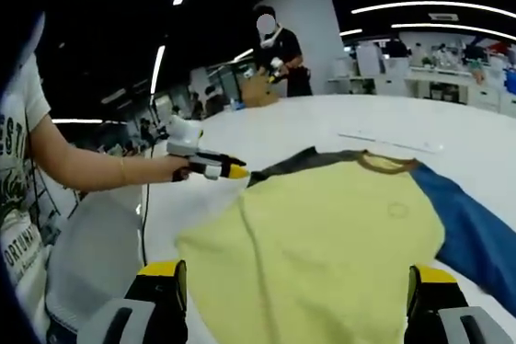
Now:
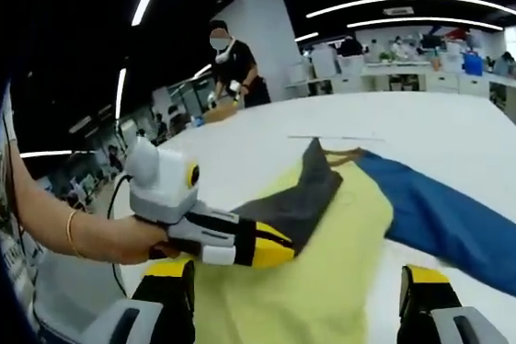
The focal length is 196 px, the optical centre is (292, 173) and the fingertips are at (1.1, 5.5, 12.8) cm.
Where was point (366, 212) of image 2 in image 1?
[418, 229]
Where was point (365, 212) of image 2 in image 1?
[417, 229]
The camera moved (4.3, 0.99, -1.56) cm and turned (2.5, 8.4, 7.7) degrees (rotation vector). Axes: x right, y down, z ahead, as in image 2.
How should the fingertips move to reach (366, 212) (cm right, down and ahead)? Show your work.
Match in image 1: (418, 229)
Lens distortion: too large to triangulate
Depth ≈ 22.7 cm
Right of the camera ≈ 9.2 cm
Down from the camera ≈ 4.8 cm
Offset = (right, down, depth) - fingertips = (9.2, 4.8, 22.7) - (1.1, 5.5, 12.8) = (8.1, -0.7, 9.9) cm
Between the fingers? no
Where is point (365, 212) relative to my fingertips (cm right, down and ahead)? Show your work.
Match in image 1: (417, 229)
Lens distortion: too large to triangulate
Depth ≈ 22.8 cm
Right of the camera ≈ 9.1 cm
Down from the camera ≈ 4.9 cm
Offset = (right, down, depth) - fingertips = (9.1, 4.9, 22.8) - (1.1, 5.5, 12.8) = (8.0, -0.6, 10.0) cm
Between the fingers? no
